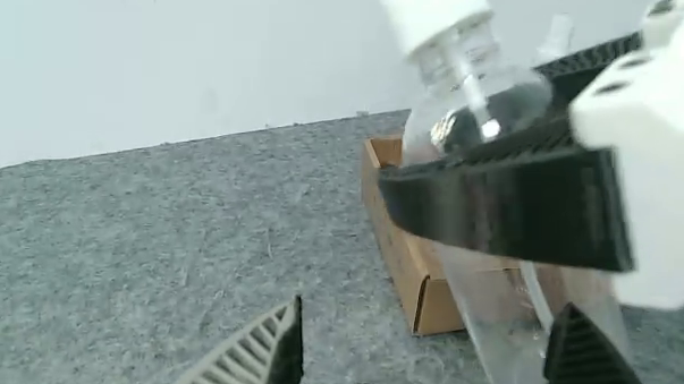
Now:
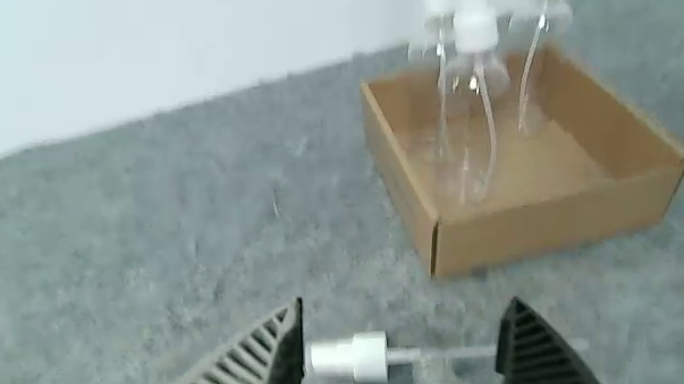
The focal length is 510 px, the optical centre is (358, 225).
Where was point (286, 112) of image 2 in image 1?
[289, 159]
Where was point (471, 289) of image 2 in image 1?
[451, 349]
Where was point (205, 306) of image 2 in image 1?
[190, 337]
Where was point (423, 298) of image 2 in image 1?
[404, 352]
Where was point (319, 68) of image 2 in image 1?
[324, 122]
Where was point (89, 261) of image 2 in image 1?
[78, 279]
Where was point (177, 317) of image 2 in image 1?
[160, 345]
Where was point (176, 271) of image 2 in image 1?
[164, 299]
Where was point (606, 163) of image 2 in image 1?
hidden
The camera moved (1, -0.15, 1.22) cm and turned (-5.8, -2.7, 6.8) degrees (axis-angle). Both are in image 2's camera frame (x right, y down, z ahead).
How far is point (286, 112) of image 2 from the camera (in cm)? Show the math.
In image 1: (289, 159)
Lens distortion: small
Without the rotation = (289, 159) rotated by (5.8, 2.7, -6.8) degrees = (302, 114)
Disparity in x = 302 - 286 = 16 px
Pixels from centre = 302 - 358 = -56 px
Depth = (focal length * move right - pixels from centre * move ahead) / disparity = (510 * 1 - (-56) * 1.22) / 16 = (510 - (-68.32)) / 16 = 578.32 / 16 = 36.1 cm
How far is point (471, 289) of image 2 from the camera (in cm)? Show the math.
In image 1: (451, 349)
Lens distortion: small
Without the rotation = (451, 349) rotated by (5.8, 2.7, -6.8) degrees = (485, 283)
Disparity in x = 485 - 471 = 14 px
Pixels from centre = 485 - 358 = 127 px
Depth = (focal length * move right - pixels from centre * move ahead) / disparity = (510 * 1 - 127 * 1.22) / 14 = (510 - 154.94) / 14 = 355.06 / 14 = 25.4 cm
